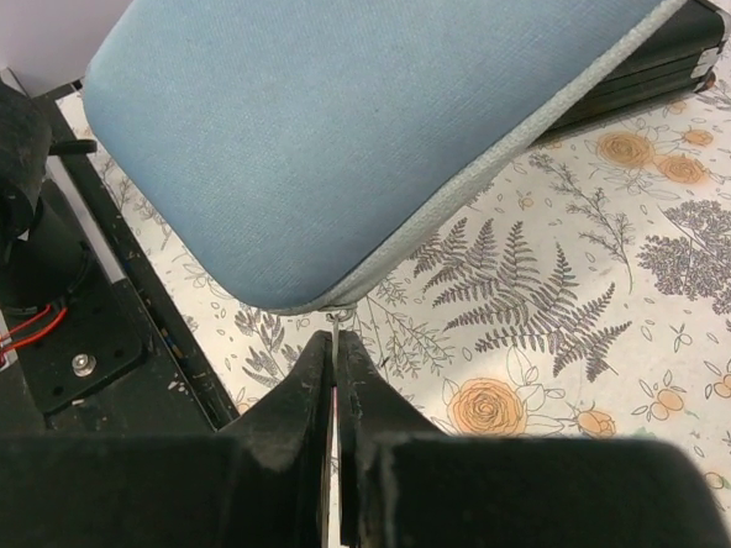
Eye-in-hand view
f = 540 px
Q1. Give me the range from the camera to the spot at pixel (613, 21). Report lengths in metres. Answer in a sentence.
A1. The spot at pixel (613, 21) lies at roughly 0.088 m from the camera.

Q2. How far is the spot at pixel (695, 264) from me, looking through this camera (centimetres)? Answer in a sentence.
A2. Along the camera's viewing axis, the spot at pixel (695, 264) is 34.6 cm out.

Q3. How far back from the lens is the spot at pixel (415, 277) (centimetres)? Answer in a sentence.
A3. Relative to the camera, the spot at pixel (415, 277) sits at a depth of 35.2 cm.

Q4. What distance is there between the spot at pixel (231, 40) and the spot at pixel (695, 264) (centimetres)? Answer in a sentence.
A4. The spot at pixel (695, 264) lies at a distance from the spot at pixel (231, 40) of about 34.4 cm.

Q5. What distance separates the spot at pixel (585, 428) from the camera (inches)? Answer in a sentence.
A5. Measured from the camera, the spot at pixel (585, 428) is 11.4 in away.

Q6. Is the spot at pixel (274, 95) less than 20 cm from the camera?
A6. yep

